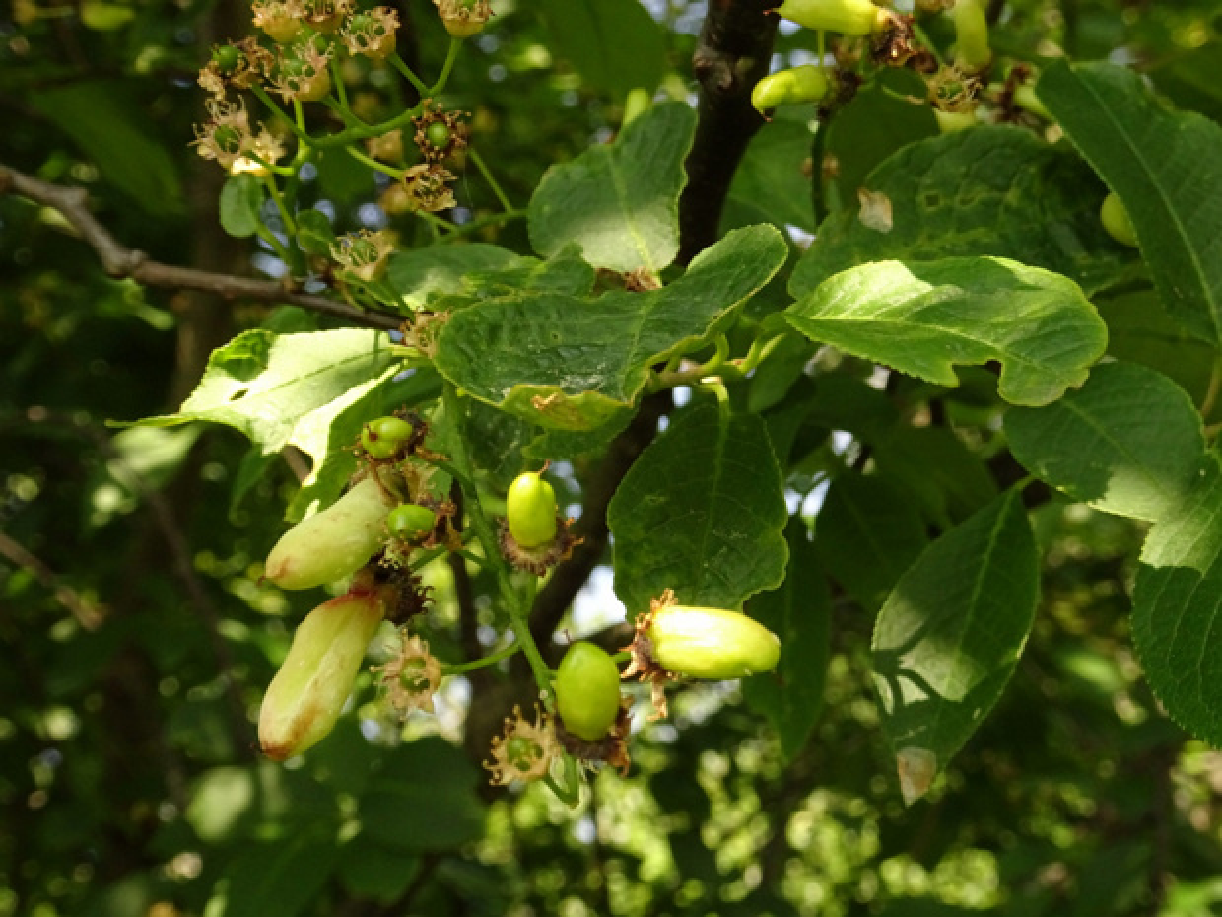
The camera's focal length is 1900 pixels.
Range to the pale yellow elongated fruit near (318, 673), in cm?
24.4

How much distance separates the camera from the pale green stem near (493, 549), in cm?
24.0

How far from the camera would you say the brown dried sepal near (647, 657) is, in cm?
24.0

Need depth of the green leaf near (598, 338) from the camera. Use cm.
22.7

In this picture, how far from the camera is the point at (359, 517), in cm?
24.6

Where along the depth axis is the point at (720, 462), counting from the camera, in cm?
26.7

Is the point at (747, 493) in excess of 60 cm from the lens?
no

